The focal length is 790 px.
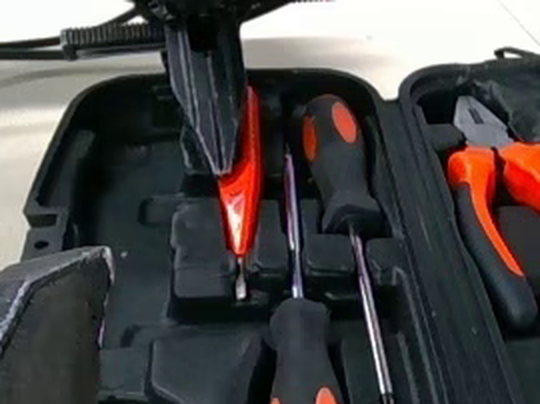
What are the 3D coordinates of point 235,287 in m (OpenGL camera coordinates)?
(-0.012, -0.030, -0.281)

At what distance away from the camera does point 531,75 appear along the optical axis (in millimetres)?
381

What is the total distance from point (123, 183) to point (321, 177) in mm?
86

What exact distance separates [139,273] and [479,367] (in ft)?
0.428

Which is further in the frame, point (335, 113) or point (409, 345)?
point (335, 113)

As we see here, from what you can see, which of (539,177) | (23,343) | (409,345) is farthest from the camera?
(539,177)

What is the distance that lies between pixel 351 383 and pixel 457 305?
0.044 m

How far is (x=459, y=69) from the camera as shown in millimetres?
383

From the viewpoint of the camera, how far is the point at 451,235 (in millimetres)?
283

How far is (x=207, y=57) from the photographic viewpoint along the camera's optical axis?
32.5cm

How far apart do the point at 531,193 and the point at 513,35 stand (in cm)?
21.3

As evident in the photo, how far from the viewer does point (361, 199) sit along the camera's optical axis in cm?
30.4

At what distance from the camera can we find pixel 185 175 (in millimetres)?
338

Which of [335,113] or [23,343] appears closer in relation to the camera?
[23,343]

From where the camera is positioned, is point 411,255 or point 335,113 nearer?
point 411,255

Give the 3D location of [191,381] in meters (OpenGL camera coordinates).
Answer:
(-0.024, -0.055, -0.245)

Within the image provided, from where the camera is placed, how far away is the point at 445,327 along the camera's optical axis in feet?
0.830

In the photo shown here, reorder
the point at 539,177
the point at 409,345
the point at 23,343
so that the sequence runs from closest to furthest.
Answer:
the point at 23,343 < the point at 409,345 < the point at 539,177

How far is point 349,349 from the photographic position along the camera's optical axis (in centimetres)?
26.6

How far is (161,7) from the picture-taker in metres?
0.323

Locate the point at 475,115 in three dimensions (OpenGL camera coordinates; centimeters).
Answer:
(9.4, 4.0, -36.5)

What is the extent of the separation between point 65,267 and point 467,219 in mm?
227

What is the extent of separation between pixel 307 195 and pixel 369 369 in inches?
3.65
